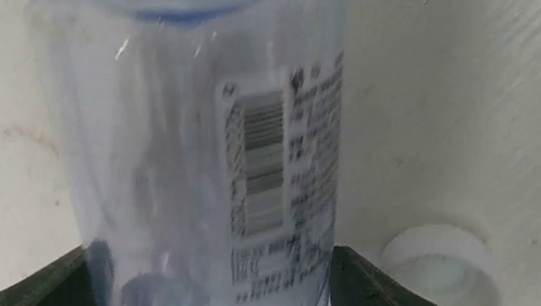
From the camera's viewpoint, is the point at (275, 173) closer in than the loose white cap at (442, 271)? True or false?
true
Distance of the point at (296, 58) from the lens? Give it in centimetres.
10.9 centimetres
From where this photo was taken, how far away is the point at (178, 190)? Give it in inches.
4.5 inches
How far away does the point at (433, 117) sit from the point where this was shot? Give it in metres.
0.130 metres
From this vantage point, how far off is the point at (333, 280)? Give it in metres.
0.141 metres
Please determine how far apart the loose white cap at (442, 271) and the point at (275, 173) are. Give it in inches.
2.6 inches
